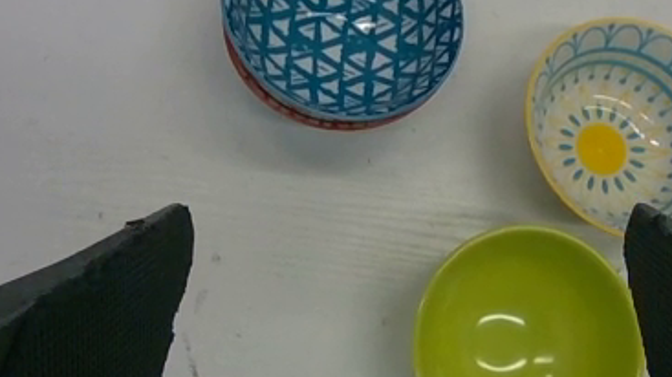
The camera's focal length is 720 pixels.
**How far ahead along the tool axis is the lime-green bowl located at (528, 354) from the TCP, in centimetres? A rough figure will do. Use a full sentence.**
The approach-axis offset between the TCP and the lime-green bowl located at (528, 354) is 8 cm.

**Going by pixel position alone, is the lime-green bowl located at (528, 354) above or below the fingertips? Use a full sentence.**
The lime-green bowl located at (528, 354) appears below the fingertips in the 2D image.

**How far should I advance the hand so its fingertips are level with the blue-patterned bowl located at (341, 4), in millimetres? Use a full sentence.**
The approach depth from the fingertips to the blue-patterned bowl located at (341, 4) is about 235 mm.

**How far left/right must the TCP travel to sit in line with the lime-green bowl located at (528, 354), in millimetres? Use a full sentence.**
Compared with the fingertips, the lime-green bowl located at (528, 354) sits off to the side by 54 mm right.

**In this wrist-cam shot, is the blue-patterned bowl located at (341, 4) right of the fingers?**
nope

